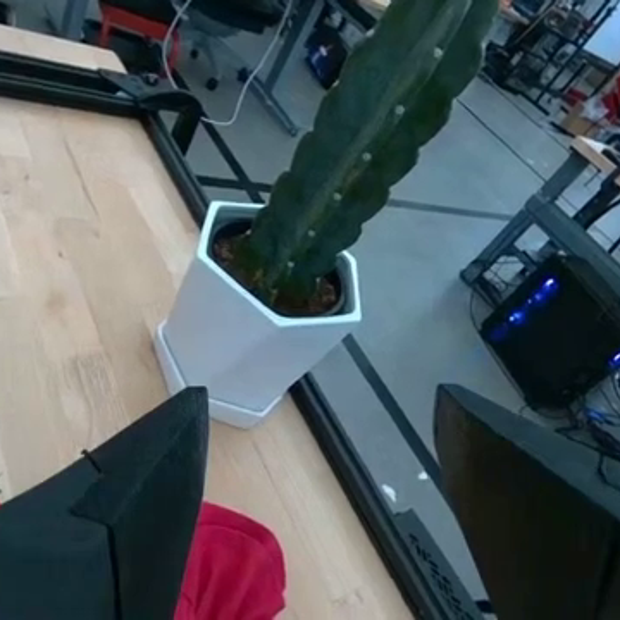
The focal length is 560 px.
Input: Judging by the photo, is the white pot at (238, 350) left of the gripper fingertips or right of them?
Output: left
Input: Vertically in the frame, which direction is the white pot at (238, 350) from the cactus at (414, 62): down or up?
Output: down
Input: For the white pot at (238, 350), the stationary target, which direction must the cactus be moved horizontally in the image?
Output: left
